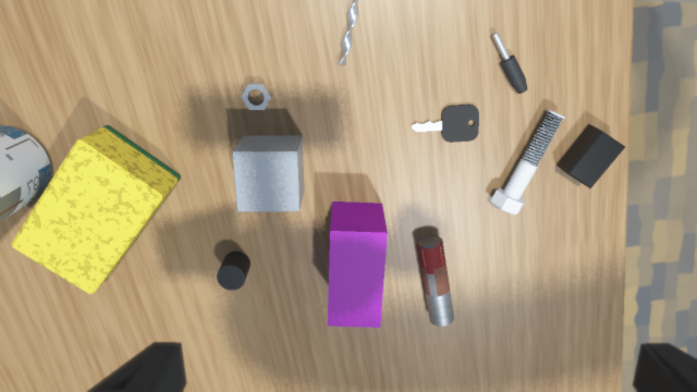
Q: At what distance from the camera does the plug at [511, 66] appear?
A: 320 millimeters
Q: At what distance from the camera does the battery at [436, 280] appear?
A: 364 millimeters
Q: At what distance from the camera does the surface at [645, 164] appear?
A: 1233 millimeters
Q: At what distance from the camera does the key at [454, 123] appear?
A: 339 millimeters
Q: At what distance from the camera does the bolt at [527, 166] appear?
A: 338 millimeters
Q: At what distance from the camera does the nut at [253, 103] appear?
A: 331 millimeters
